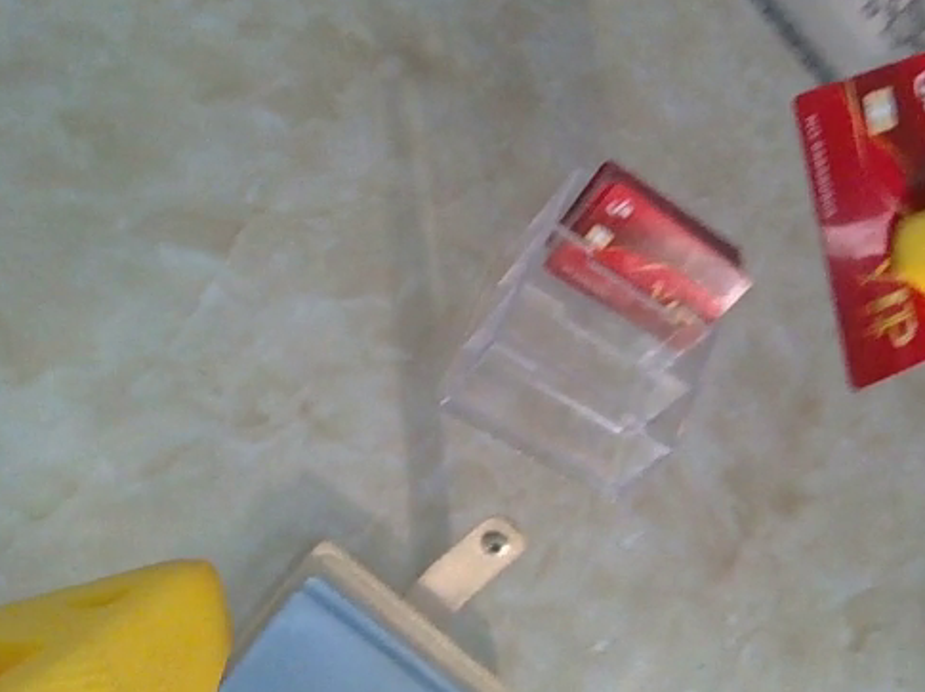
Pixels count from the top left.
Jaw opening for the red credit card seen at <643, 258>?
5.9 cm
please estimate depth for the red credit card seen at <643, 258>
36.5 cm
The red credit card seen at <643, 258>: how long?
9.2 cm
